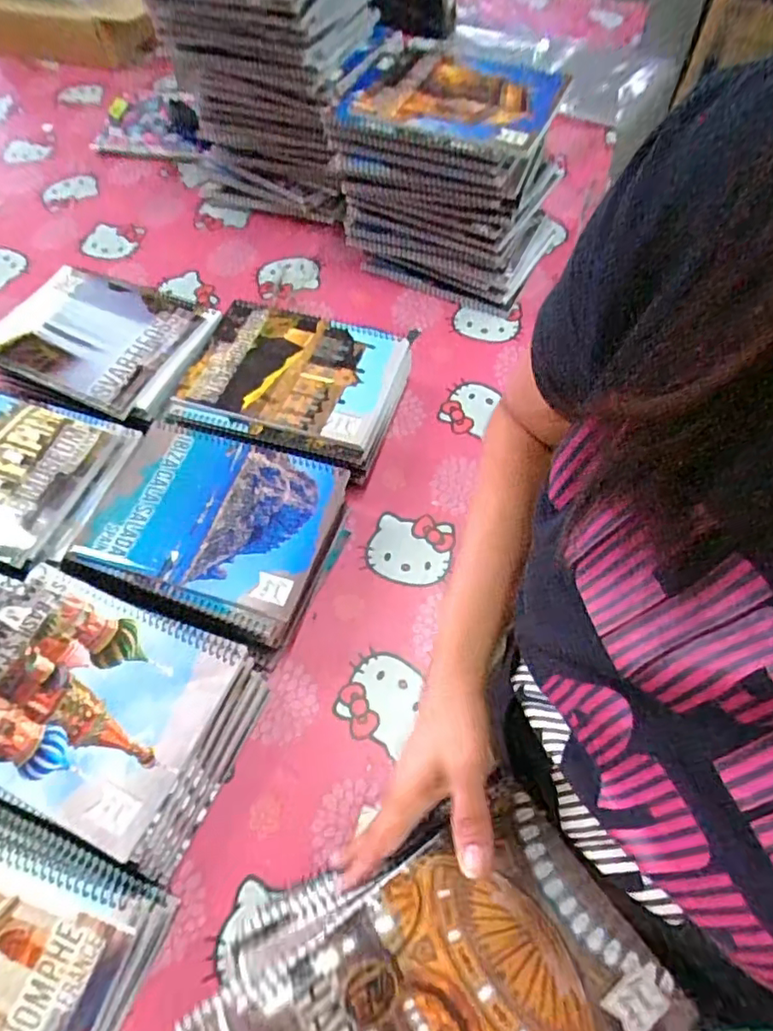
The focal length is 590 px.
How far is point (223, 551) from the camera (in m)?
0.513
